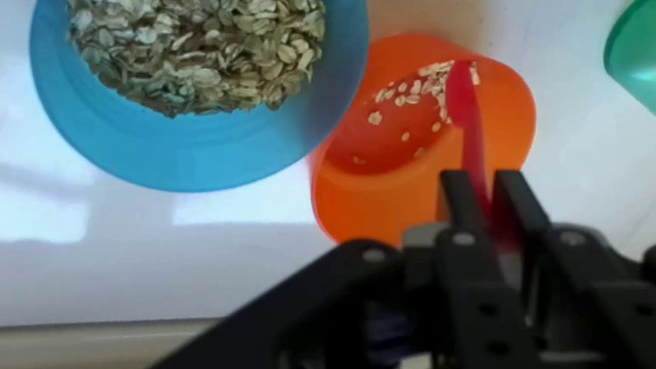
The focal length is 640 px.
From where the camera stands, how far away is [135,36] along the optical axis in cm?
24.6

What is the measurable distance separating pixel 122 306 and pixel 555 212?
30.4 centimetres

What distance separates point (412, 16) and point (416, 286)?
0.681 feet

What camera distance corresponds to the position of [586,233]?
0.129 meters

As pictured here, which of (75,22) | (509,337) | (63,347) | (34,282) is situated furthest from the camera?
(63,347)

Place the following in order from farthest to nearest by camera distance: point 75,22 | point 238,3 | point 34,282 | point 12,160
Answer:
point 34,282, point 12,160, point 238,3, point 75,22

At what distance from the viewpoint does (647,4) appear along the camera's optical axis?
34.6 cm

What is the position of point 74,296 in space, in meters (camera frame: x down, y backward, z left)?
(0.058, -0.344, 0.132)

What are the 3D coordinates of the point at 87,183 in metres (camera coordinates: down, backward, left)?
(-0.001, -0.301, 0.110)

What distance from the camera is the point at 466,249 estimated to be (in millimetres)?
123

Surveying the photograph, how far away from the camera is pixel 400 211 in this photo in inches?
13.75

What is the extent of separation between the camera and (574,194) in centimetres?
46.1

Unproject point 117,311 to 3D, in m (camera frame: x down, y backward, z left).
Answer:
(0.070, -0.363, 0.116)

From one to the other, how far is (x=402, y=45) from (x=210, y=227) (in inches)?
5.65

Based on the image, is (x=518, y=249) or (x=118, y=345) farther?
(x=118, y=345)

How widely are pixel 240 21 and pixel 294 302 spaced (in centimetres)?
17.8

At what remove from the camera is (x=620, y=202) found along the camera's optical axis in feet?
1.627

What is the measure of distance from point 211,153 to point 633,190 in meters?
0.363

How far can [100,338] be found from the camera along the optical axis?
0.371 metres

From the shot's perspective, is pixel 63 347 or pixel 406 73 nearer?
pixel 406 73

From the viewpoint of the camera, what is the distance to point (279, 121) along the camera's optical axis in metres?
0.274

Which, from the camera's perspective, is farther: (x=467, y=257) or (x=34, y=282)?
(x=34, y=282)

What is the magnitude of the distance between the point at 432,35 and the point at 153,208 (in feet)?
0.539
